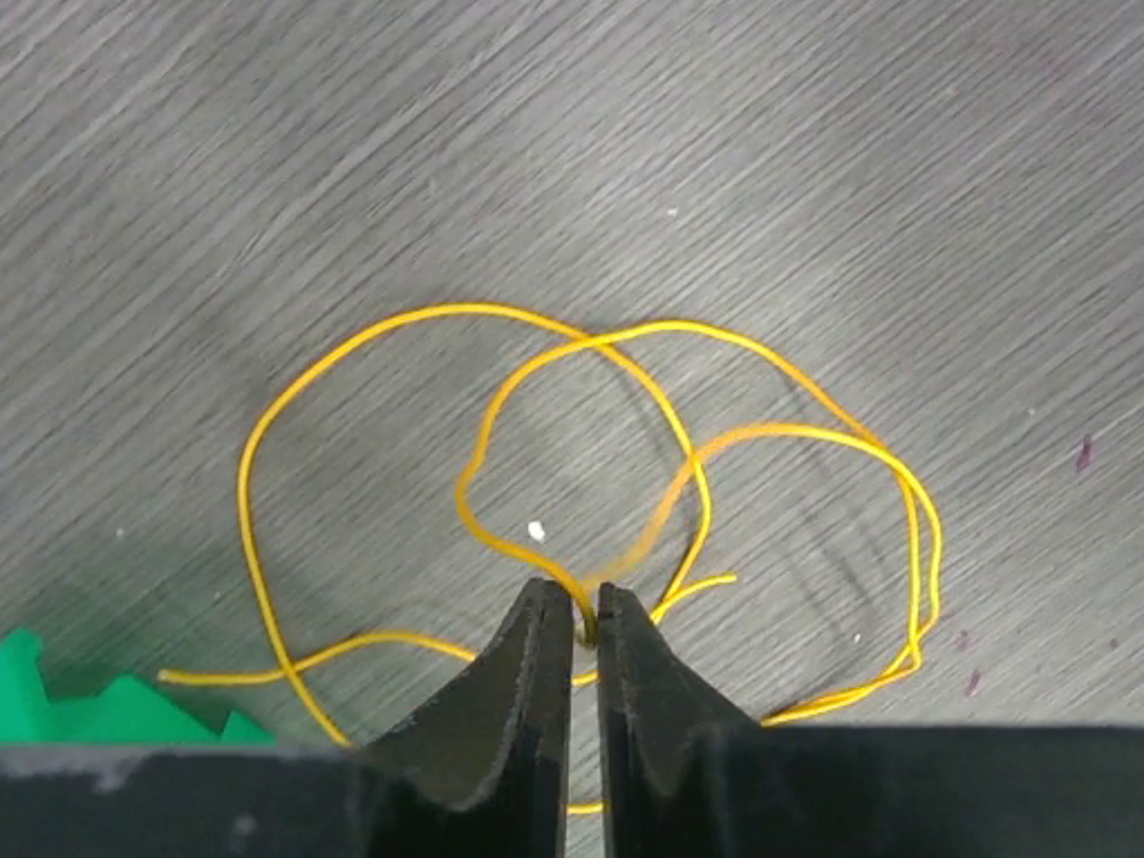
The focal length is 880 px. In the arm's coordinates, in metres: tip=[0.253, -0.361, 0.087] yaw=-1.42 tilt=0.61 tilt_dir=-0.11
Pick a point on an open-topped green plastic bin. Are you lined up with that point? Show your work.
Open-topped green plastic bin: at (1, 704)
Going straight down, the gripper lands at: (535, 491)
Gap right in the picture ≈ -0.108 m
Gap up in the picture ≈ -0.027 m
Picture right, in the arm's axes = (cos(yaw), sin(yaw)) = (cos(-1.42), sin(-1.42)) = (0.150, -0.989)
Picture up, in the arm's axes = (-sin(yaw), cos(yaw)) = (0.989, 0.150)
Move = gap right × picture right + gap up × picture up = -0.108 × (0.150, -0.989) + (-0.027) × (0.989, 0.150) = (-0.043, 0.103) m
New position = tip + move = (0.253, -0.361) + (-0.043, 0.103) = (0.210, -0.258) m
Length of the move = √((-0.043)² + 0.103²) = 0.112 m
Lined up (within 0.02 m)? 0.112 ≥ 0.02, so no
